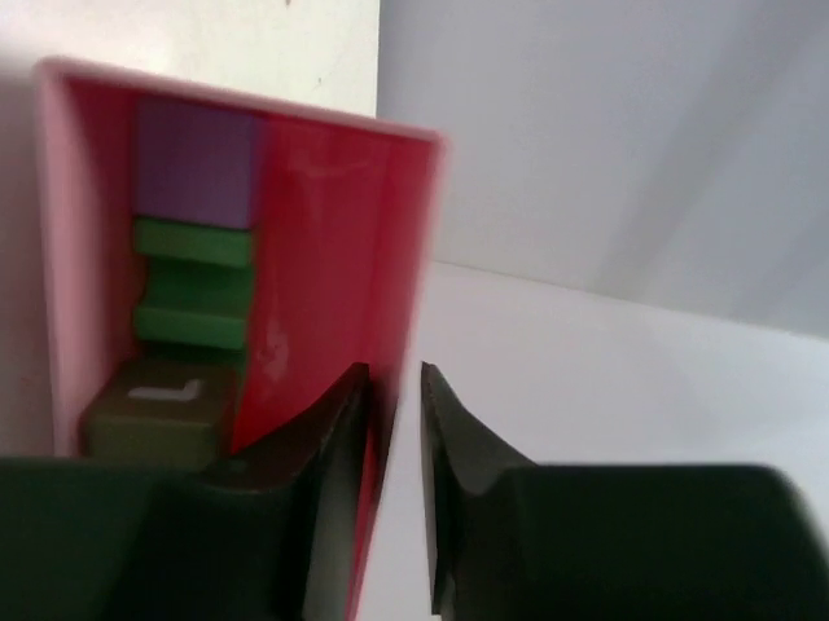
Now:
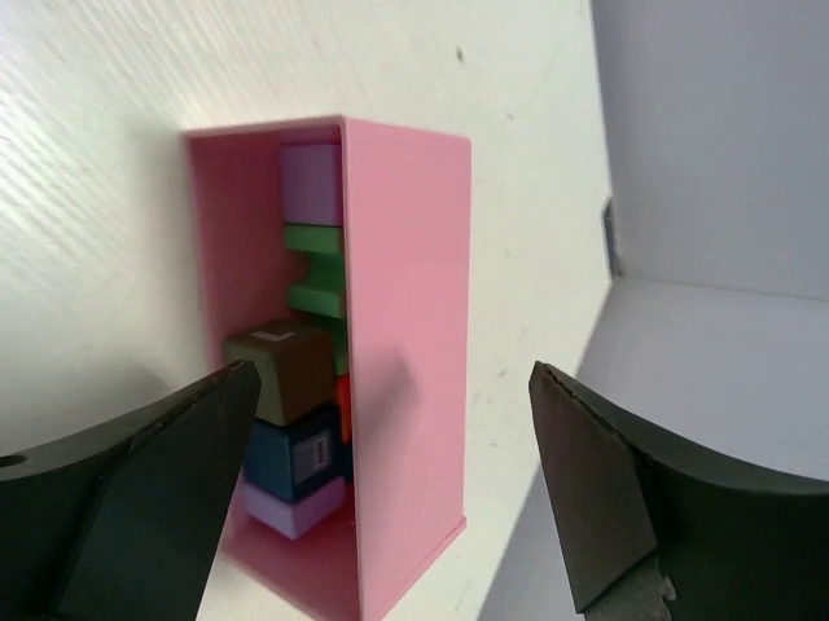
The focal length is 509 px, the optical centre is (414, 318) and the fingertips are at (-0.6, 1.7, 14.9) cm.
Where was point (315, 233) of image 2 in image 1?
[203, 236]
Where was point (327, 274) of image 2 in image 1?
[192, 289]
